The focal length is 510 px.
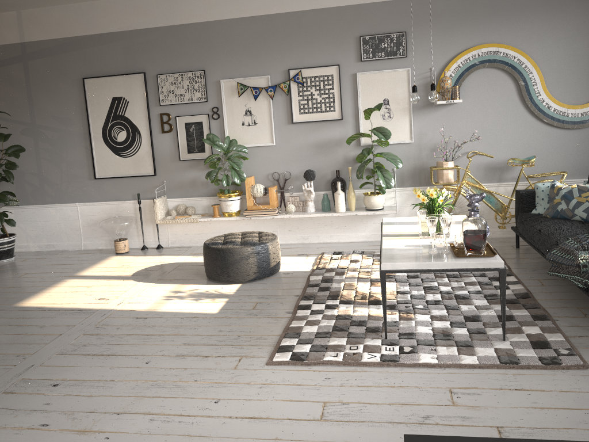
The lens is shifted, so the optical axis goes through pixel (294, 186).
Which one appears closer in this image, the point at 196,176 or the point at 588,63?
the point at 588,63

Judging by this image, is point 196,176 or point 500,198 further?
point 196,176

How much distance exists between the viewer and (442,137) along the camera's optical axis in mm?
5548

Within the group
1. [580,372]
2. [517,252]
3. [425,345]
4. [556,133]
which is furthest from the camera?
[556,133]

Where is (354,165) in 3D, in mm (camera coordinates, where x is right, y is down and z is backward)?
(673, -235, -5757)

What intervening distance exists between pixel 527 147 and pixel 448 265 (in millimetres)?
2977

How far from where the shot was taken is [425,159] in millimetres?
5611

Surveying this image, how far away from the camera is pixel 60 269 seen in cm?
556

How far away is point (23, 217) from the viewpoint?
21.6ft

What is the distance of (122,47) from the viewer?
6.05 m

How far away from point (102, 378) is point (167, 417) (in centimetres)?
66

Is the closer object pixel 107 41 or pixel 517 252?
pixel 517 252

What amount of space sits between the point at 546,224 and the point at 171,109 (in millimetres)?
4181

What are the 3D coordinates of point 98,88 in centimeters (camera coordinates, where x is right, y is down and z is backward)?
(-237, -117, -615)

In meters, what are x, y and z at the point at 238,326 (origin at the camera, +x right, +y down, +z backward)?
(-0.39, 0.99, -3.60)

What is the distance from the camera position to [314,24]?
5625 millimetres

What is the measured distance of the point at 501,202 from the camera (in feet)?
17.5

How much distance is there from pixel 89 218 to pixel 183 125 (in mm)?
1757

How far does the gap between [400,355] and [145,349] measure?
1626mm

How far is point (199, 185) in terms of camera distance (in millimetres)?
6110

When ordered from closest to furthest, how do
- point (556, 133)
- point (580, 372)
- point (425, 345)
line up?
point (580, 372), point (425, 345), point (556, 133)

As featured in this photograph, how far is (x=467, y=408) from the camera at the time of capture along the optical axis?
2402 mm

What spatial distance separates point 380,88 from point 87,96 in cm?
352
